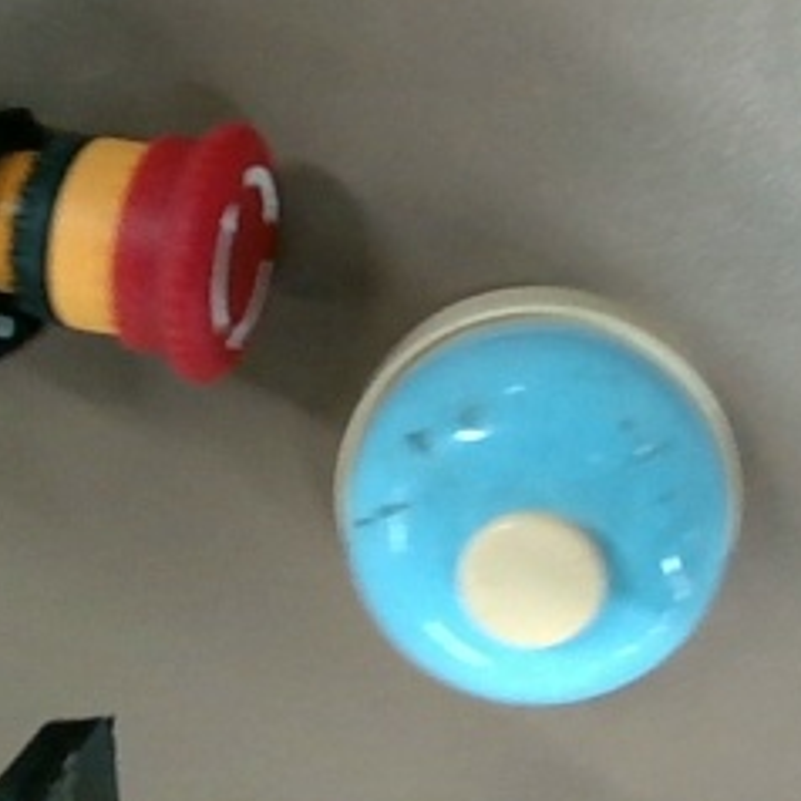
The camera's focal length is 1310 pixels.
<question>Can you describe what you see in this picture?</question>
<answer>A red and yellow push button with white arrow markings lies near a round, glossy blue object with a cream knob and rim, which looks like a call bell, on a plain greyish-brown surface.</answer>
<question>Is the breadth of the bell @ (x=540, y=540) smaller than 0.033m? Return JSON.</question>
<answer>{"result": false}</answer>
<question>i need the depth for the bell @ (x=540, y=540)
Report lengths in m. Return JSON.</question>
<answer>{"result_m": 0.182}</answer>
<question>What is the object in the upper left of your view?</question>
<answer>It looks like a red emergency stop button with a yellow and black body, lying on its side.</answer>
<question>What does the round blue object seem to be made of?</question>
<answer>Its shiny blue surface looks like painted metal or glossy plastic.</answer>
